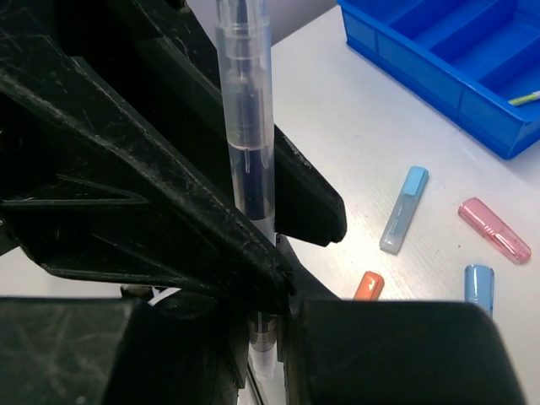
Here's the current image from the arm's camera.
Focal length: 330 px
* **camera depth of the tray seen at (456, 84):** 15 in.
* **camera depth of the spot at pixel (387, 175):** 18 in.
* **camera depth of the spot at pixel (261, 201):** 3 in.
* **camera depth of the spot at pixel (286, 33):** 27 in.
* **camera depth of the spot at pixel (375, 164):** 18 in.
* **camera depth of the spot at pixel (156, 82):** 4 in.
